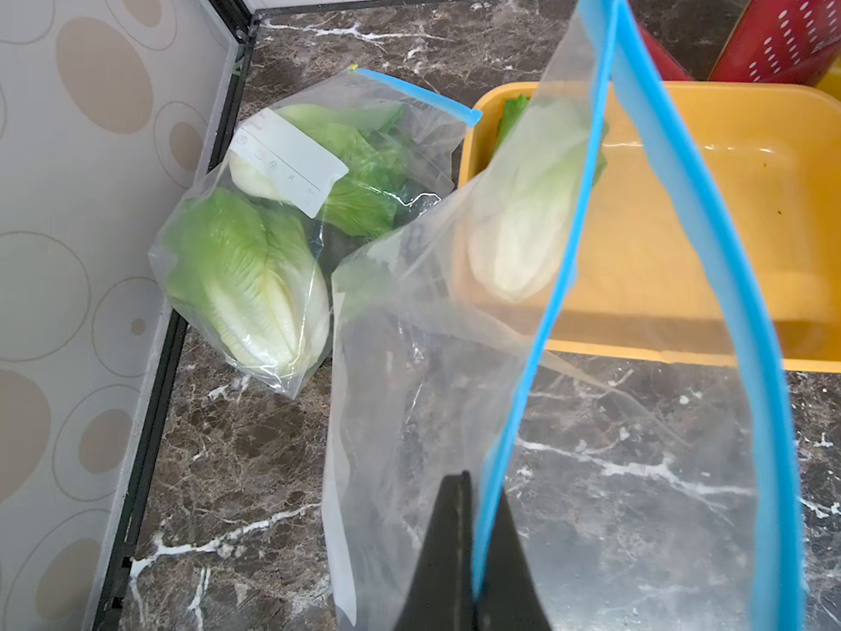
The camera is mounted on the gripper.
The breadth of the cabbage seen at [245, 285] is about 12.6cm.
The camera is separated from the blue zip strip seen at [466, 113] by 37.8cm.
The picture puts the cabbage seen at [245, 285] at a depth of 35.0cm.
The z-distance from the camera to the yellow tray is 40.3cm.
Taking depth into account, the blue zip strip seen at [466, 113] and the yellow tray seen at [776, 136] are 31.0cm apart.
